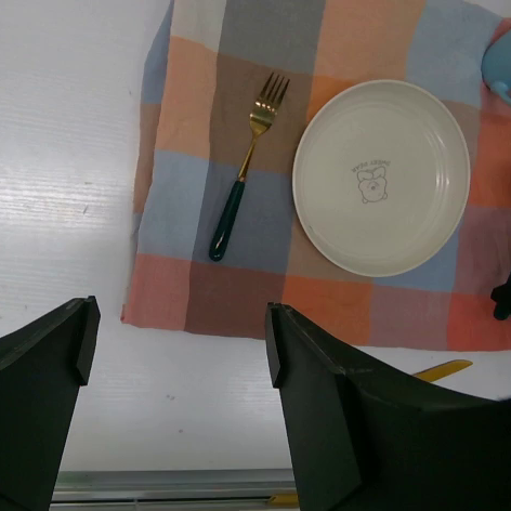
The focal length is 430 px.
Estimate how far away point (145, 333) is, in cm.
43.7
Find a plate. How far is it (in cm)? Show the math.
Pixel: (382, 168)
Edges: (381, 80), (381, 276)
Size in the image = 276 - 80 = 196 px
True size ≈ 20.0 cm
Depth = focal length · true size / size in the image = 430 · 20.0 / 196 = 43.9 cm
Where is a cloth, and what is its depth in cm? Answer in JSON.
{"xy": [215, 51], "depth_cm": 40.1}
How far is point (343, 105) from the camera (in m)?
0.428
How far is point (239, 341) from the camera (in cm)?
45.5
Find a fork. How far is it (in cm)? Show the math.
Pixel: (266, 105)
Edges: (209, 257), (278, 75)
Size in the image = √((278 - 209)² + (257 - 75)²) = 195 px
True size ≈ 19.1 cm
Depth = focal length · true size / size in the image = 430 · 19.1 / 195 = 42.1 cm
